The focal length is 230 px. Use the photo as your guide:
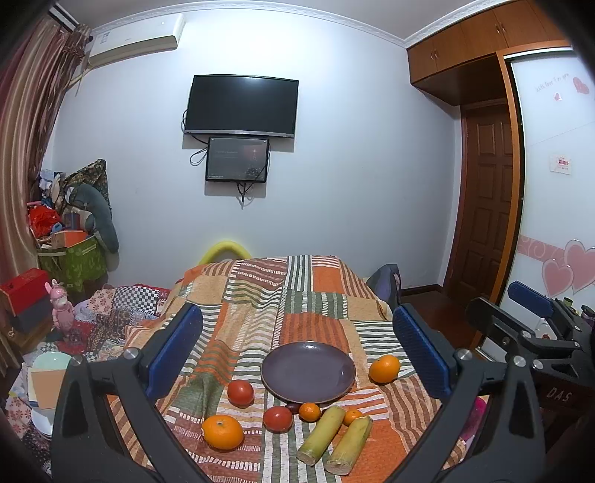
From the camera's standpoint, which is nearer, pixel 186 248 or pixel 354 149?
pixel 186 248

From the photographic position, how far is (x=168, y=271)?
1455 millimetres

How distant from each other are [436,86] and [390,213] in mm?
1299

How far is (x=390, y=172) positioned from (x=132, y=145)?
197.2 centimetres

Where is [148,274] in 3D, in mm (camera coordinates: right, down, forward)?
(-1112, 254, 1416)

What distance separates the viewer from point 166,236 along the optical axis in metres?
1.40

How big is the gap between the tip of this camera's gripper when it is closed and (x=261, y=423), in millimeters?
312

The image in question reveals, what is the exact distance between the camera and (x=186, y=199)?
138.4 cm

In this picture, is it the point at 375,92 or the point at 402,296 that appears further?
the point at 402,296

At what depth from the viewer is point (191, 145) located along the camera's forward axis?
51.30 inches

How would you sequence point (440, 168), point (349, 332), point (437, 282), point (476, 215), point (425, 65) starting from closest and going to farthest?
point (349, 332)
point (425, 65)
point (476, 215)
point (440, 168)
point (437, 282)

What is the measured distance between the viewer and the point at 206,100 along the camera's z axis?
118.8cm

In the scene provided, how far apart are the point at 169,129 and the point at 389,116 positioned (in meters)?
1.68

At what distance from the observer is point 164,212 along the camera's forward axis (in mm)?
1360

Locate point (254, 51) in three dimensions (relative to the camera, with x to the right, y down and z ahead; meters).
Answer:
(-0.324, -1.371, 1.219)

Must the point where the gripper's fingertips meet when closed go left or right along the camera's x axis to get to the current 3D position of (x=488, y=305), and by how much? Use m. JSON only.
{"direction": "right", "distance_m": 0.113}

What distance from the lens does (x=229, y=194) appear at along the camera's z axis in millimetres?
1451

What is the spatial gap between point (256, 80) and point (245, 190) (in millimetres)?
767

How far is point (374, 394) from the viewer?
0.34 metres

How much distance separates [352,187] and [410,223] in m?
0.68

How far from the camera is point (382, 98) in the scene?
1525 mm

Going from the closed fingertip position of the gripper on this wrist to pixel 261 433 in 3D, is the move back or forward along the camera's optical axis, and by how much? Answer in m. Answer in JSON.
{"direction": "forward", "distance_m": 0.129}

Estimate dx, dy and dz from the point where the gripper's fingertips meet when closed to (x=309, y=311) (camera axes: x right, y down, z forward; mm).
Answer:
(34, 178, 527)

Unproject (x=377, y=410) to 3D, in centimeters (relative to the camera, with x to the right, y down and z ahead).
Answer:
(14.0, 30.4, 30.5)

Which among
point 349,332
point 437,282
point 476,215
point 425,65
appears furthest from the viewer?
point 437,282

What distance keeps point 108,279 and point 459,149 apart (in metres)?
3.42
